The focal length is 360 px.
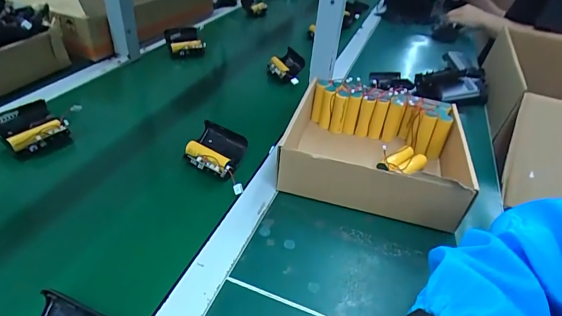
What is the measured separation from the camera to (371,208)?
46.6cm

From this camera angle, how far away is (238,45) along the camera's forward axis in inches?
48.93

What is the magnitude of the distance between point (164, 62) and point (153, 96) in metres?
0.084

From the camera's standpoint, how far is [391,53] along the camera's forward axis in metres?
1.138

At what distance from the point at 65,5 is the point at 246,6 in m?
0.630

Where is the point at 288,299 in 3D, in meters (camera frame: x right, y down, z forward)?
(0.007, 0.145, 0.370)

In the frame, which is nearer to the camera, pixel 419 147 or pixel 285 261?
pixel 285 261

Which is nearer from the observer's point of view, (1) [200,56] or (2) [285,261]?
(2) [285,261]

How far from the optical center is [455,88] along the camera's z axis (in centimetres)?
72.1

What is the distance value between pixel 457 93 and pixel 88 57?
77.6cm

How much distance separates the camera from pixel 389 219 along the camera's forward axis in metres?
0.467

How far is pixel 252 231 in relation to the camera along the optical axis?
43.7 cm

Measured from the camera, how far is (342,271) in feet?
1.310

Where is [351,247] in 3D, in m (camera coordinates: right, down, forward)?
(0.084, 0.106, 0.429)

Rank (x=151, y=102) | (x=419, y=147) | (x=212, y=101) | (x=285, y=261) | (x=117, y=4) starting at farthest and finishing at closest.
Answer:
(x=212, y=101) > (x=151, y=102) > (x=117, y=4) > (x=419, y=147) > (x=285, y=261)

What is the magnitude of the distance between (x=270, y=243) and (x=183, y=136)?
60.0 centimetres

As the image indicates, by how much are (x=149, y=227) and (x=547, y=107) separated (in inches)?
32.64

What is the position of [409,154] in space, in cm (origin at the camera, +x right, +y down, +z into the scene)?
(19.6, -0.5, 55.2)

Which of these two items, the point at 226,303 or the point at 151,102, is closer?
the point at 226,303

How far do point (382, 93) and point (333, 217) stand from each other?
0.234 m

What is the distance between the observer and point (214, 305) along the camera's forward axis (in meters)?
0.356

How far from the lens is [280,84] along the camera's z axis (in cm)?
79.5

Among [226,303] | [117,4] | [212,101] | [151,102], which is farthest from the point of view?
[212,101]
